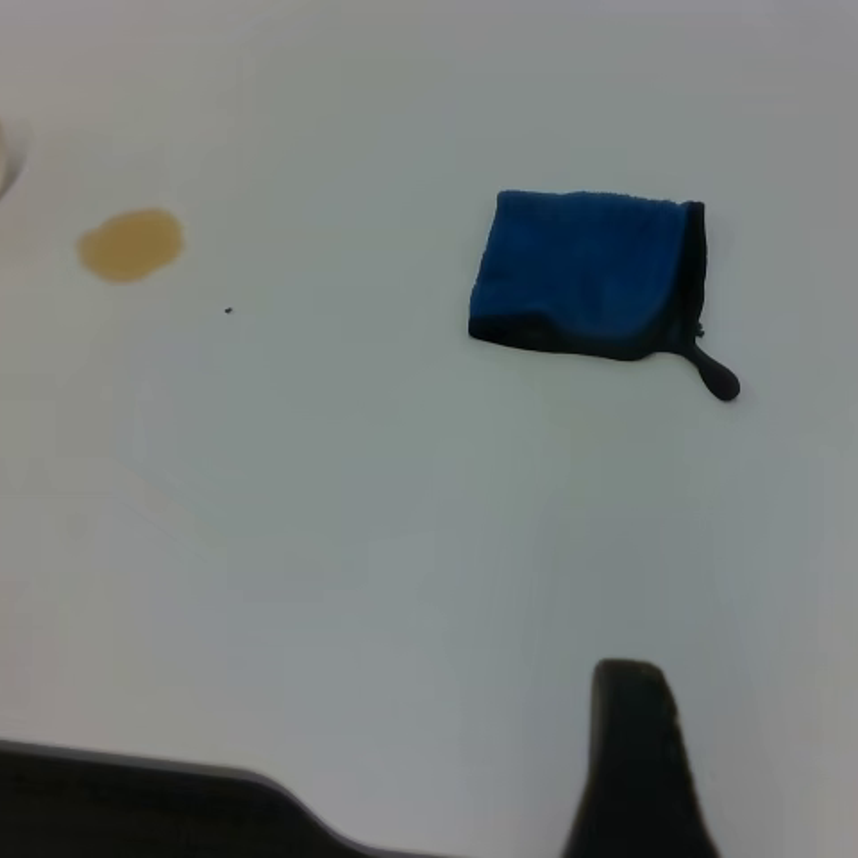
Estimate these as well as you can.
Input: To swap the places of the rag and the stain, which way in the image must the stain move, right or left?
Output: Right.
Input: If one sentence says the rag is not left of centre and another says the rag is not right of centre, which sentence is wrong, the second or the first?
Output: The second.
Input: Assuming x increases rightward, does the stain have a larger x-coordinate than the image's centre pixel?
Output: No.
